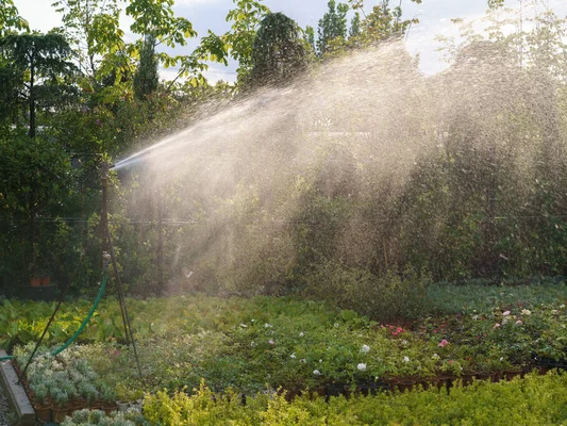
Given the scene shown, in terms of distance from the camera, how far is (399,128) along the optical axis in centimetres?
1013

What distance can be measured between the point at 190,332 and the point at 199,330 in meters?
0.09

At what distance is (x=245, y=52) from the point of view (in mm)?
16649

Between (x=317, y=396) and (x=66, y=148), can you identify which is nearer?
(x=317, y=396)

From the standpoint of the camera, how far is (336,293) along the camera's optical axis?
821cm

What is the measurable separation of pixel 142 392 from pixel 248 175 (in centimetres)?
561

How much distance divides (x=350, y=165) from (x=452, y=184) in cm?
158

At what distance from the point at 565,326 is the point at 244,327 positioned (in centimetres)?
303

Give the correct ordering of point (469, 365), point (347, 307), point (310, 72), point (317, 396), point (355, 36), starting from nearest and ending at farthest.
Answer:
point (317, 396), point (469, 365), point (347, 307), point (310, 72), point (355, 36)

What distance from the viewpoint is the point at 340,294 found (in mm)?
8151

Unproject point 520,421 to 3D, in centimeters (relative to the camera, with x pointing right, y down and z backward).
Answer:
(143, 125, -418)

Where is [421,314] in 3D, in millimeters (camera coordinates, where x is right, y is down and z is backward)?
(1518, 1115, -7628)

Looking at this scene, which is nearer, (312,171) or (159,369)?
(159,369)

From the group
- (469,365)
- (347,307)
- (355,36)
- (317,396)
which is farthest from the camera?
(355,36)

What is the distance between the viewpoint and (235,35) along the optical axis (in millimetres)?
17010

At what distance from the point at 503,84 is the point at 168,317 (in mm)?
6975

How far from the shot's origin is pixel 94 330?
668 cm

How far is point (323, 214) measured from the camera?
975 cm

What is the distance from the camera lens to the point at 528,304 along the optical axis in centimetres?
755

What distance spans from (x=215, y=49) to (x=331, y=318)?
1117cm

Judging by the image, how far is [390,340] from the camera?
20.8 ft

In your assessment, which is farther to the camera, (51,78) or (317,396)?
(51,78)

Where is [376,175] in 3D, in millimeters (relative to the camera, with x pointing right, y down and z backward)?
(1351, -551, -10145)
